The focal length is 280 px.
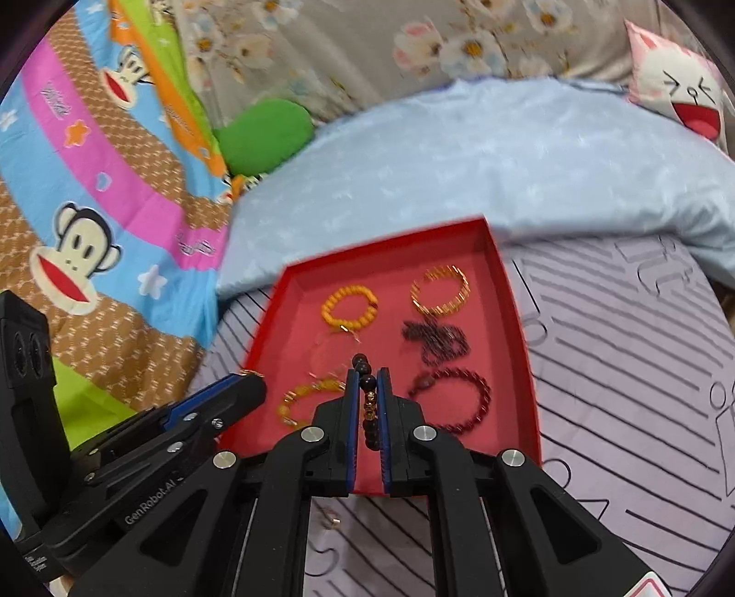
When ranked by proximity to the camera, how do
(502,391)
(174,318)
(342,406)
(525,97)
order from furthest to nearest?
(525,97)
(174,318)
(502,391)
(342,406)

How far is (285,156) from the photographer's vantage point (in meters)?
0.803

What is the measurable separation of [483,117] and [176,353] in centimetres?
75.8

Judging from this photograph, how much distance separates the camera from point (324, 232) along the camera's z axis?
0.380 m

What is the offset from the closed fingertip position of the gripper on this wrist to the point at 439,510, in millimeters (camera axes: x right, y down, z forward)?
(14, 6, -81)

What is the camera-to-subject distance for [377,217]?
1.165ft

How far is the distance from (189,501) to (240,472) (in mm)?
17

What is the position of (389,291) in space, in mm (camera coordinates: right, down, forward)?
(22, -19, 307)

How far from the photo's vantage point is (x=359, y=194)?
0.420 meters

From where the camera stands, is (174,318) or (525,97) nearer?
(174,318)

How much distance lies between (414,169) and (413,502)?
1.422ft

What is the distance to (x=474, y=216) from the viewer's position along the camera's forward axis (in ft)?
0.934

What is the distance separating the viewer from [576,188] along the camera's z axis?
24.9cm

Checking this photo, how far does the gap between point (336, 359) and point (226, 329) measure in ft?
0.710

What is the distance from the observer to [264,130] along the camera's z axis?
0.759m

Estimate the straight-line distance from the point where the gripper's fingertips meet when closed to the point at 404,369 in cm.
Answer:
11.5

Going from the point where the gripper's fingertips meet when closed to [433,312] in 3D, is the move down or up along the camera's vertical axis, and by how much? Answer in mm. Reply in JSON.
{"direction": "up", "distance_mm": 33}

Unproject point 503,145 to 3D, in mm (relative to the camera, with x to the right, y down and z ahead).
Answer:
(218, -265, 370)

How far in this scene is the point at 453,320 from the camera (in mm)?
251

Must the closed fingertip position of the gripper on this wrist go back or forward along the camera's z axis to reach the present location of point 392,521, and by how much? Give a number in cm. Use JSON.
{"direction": "forward", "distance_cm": 3.0}

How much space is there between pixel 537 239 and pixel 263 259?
0.361 meters

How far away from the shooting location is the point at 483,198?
298 mm

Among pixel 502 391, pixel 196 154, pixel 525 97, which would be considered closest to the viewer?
pixel 502 391

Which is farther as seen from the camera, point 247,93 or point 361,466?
point 247,93

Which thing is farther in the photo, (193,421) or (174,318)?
(174,318)

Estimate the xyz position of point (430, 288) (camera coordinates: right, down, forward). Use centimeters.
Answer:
(6.3, -2.2, 28.7)

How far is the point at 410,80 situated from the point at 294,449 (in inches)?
41.22
